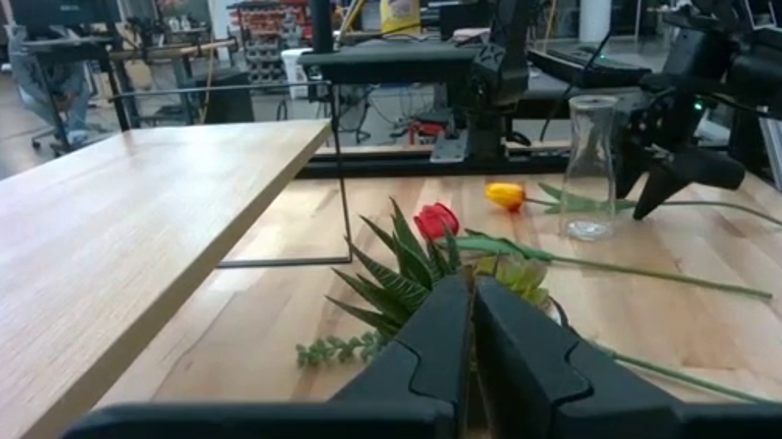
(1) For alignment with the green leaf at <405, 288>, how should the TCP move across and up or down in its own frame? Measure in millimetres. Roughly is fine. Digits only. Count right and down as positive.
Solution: -22, 91
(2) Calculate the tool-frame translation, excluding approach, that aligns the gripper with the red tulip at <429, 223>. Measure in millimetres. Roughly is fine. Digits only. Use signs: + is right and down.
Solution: -7, 147
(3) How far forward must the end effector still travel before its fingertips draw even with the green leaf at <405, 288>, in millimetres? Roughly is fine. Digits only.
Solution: 169
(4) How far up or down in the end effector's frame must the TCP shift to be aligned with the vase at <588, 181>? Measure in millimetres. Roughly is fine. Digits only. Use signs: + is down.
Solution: 94
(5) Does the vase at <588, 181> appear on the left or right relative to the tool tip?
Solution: right
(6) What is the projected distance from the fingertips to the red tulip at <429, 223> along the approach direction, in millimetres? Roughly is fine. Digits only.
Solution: 420
